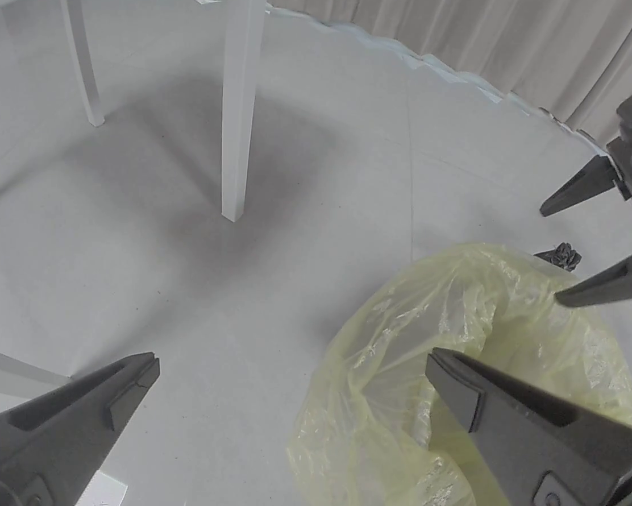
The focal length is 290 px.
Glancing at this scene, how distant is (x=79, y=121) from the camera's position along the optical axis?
451 mm

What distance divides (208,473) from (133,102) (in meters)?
0.679

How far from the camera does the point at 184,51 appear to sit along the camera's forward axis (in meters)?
0.660

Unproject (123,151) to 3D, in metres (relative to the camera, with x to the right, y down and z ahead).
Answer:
(-0.350, -0.178, 0.446)

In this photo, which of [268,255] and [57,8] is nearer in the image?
[268,255]

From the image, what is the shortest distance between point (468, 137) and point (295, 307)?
71.7 cm

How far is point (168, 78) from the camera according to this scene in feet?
1.903

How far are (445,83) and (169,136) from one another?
98.9 centimetres

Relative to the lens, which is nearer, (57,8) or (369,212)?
(369,212)

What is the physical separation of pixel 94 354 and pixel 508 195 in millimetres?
893

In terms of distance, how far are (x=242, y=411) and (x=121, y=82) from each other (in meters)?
0.736

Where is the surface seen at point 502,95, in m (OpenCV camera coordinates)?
(0.836, -0.653, 1.060)

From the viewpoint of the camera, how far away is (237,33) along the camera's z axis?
0.205 meters

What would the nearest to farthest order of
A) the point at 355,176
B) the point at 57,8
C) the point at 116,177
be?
the point at 116,177
the point at 355,176
the point at 57,8

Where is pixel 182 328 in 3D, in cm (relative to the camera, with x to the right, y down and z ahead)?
(-16.5, 10.0, 34.8)

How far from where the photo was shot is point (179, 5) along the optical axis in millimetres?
860

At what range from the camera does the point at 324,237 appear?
47.1 cm

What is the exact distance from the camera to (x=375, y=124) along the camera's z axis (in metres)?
0.668

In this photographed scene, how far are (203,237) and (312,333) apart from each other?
0.206 m

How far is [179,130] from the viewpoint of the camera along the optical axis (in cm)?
50.5

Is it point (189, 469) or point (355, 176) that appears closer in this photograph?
point (189, 469)

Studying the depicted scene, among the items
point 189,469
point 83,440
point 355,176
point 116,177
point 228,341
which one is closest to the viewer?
point 83,440

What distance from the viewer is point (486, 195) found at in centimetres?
64.6
